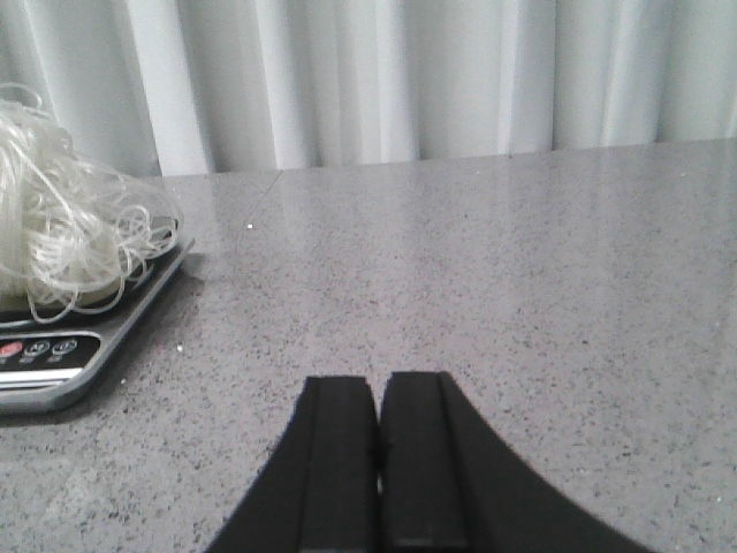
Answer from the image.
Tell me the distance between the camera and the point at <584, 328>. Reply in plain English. The point at <584, 328> is at a depth of 31.5 cm.
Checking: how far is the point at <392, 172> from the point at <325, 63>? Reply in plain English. The distance from the point at <392, 172> to the point at <325, 63> is 15.5 cm.
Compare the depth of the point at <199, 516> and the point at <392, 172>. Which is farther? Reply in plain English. Of the point at <199, 516> and the point at <392, 172>, the camera is farther from the point at <392, 172>.
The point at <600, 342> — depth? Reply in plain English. The depth of the point at <600, 342> is 30.1 cm.
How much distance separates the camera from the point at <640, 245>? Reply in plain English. Relative to the camera, the point at <640, 245> sits at a depth of 40.9 cm.
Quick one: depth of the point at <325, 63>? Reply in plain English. From where the picture was taken, the point at <325, 63> is about 67.7 cm away.
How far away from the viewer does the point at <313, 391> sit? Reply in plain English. In this image, the depth of the point at <313, 391> is roughly 10.1 cm.
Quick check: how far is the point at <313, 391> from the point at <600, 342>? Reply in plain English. The Euclidean distance from the point at <313, 391> to the point at <600, 342> measures 24.1 cm.
